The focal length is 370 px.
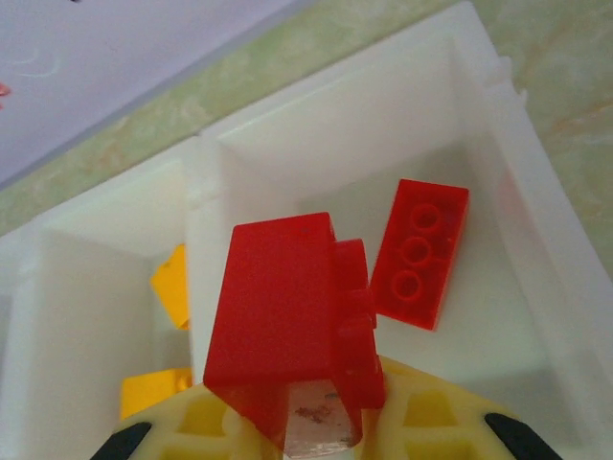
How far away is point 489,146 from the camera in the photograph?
4.90 inches

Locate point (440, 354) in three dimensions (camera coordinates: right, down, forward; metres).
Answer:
(0.060, 0.057, 0.171)

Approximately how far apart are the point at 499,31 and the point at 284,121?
0.140 meters

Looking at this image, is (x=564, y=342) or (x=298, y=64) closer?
(x=564, y=342)

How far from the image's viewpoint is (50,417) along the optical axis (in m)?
0.179

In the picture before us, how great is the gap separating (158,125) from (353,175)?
19.4 centimetres

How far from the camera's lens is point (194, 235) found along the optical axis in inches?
6.05

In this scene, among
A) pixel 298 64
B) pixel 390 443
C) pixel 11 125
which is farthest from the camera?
pixel 11 125

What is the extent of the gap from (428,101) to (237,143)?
0.280 ft

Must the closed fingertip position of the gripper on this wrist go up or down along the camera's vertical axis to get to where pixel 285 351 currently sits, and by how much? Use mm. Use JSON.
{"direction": "up", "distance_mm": 19}

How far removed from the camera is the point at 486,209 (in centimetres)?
18.0

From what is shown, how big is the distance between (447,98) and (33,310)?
0.226 meters

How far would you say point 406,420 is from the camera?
64mm

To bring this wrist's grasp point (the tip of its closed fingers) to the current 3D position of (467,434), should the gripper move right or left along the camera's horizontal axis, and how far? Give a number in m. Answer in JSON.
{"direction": "right", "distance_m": 0.023}

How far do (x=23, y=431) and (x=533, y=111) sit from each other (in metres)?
0.285

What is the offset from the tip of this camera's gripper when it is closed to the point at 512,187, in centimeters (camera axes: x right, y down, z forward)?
(6.0, -5.0, 2.0)

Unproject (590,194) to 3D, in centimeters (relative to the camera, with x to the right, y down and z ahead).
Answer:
(12.6, -1.6, 16.5)

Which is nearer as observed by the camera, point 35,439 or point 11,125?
point 35,439

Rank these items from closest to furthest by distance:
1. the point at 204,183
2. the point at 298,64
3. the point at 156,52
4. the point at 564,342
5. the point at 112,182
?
the point at 564,342 < the point at 204,183 < the point at 112,182 < the point at 298,64 < the point at 156,52

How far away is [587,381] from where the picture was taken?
108 millimetres

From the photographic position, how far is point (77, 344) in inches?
7.90

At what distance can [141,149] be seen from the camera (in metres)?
0.315

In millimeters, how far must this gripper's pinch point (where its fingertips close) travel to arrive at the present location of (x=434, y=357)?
99

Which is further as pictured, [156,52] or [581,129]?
[156,52]

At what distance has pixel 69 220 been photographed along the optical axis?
0.203 metres

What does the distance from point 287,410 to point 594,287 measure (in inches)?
3.28

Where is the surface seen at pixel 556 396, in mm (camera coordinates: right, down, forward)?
(100, 67, 148)
